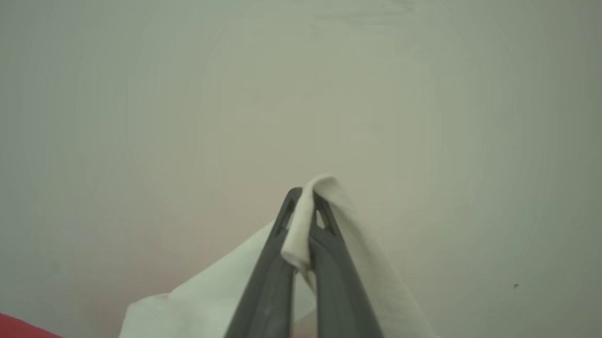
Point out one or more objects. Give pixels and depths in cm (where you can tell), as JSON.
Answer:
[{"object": "plain pale backdrop", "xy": [455, 109], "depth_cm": 27.7}, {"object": "garment", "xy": [201, 303]}]

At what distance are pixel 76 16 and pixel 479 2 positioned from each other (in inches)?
17.20

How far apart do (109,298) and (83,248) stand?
0.255 ft

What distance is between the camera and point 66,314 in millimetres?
382

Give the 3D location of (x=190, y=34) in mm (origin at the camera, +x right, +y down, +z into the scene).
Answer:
(-115, -140, 291)

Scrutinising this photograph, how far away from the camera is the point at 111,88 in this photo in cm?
32.7

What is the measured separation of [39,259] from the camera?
387 millimetres

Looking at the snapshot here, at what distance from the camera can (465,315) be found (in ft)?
0.908

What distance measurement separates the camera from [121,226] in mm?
350

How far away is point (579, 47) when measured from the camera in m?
0.250

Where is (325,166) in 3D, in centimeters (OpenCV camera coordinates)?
(2.8, -0.3, 30.2)

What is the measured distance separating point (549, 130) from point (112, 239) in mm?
542

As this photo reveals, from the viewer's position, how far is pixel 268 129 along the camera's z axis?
0.312m

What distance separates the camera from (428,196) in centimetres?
27.7

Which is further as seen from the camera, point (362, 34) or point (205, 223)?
point (205, 223)

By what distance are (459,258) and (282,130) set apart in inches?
9.63

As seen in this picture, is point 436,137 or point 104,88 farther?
point 104,88
